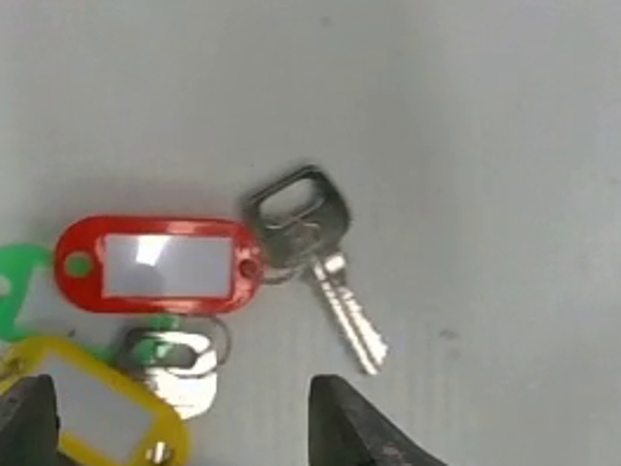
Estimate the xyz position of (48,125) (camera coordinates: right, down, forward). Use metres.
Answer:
(-0.060, -0.025, 0.207)

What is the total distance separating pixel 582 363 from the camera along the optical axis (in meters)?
0.24

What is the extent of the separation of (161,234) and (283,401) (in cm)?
5.0

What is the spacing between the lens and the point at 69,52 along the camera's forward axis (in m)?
0.21

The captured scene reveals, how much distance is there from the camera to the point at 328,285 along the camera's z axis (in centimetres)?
22.2

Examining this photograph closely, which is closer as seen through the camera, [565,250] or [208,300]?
[208,300]

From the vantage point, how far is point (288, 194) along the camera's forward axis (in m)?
0.22

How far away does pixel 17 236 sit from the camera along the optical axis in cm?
20.5

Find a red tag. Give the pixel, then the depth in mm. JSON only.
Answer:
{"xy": [156, 264], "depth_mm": 205}

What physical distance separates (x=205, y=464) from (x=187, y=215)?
0.06 metres

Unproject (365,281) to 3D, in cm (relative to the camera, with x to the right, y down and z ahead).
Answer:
(1.3, 1.2, 22.6)

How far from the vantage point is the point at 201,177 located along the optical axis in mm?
216

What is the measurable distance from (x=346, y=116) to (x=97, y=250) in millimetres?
68

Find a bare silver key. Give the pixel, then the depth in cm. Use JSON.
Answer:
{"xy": [314, 241], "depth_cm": 22.1}

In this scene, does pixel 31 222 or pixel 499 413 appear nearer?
pixel 31 222

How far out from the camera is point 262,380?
21.8 cm

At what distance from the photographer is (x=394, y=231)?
0.23m

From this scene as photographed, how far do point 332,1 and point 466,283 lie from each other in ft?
0.25

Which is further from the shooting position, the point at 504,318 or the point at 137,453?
the point at 504,318
